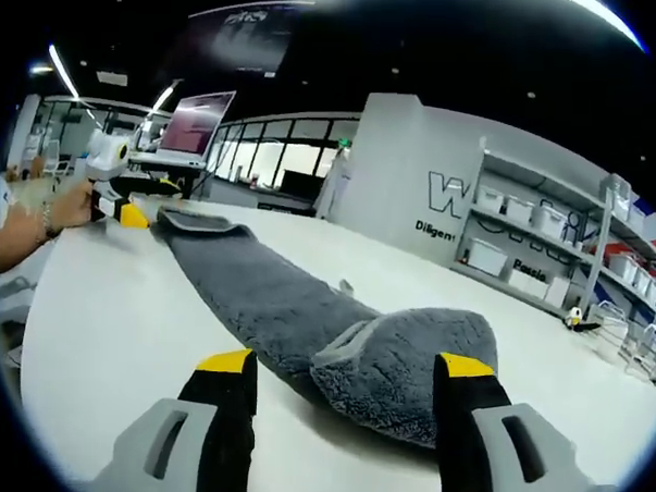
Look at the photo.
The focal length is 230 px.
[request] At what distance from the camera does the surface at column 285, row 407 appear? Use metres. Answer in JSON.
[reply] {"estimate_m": 0.12}
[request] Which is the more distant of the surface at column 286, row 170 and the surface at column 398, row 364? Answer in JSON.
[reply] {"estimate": "surface at column 286, row 170"}
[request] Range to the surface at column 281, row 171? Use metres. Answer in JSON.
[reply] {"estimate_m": 4.57}
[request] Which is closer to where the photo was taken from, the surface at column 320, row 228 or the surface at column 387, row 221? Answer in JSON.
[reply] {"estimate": "surface at column 320, row 228"}
